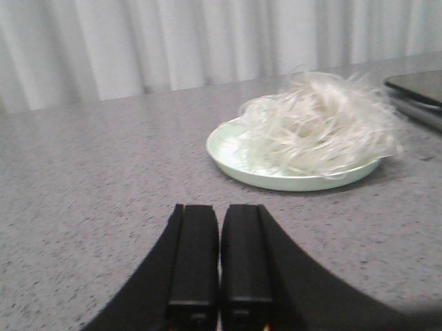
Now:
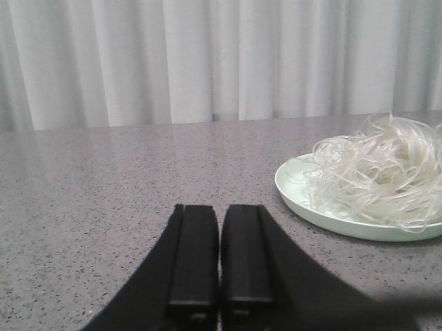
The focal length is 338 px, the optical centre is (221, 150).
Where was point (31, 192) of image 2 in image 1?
out of view
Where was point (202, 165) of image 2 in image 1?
[135, 141]
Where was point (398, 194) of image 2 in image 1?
[319, 145]
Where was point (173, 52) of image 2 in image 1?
[90, 23]
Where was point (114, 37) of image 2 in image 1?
[20, 10]
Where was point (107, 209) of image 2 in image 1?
[32, 199]
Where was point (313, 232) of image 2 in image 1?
[247, 191]
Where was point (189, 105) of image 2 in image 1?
[117, 79]
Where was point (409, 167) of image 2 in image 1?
[326, 118]
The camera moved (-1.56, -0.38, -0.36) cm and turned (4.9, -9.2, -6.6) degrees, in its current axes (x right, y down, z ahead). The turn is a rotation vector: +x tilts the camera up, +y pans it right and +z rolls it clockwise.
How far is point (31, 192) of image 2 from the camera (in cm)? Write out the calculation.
Match in image 1: out of view, so can't triangulate
Estimated depth ≈ 43.6 cm
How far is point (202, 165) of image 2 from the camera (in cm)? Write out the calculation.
Match in image 1: (135, 141)
Lens distortion: small
With the camera's turn undone = (135, 141) rotated by (-4.9, 9.2, 6.6) degrees = (191, 163)
Parallax in x = 191 − 202 = -11 px
Pixels from centre = 191 − 221 = -30 px
Depth = (focal length × move right − pixels from centre × move ahead) ÷ parallax = (338 × (-1.56) − (-30) × (-0.36)) ÷ (-11) = (-527.28 − 10.8) ÷ (-11) = -538.08 ÷ (-11) = 48.9 cm
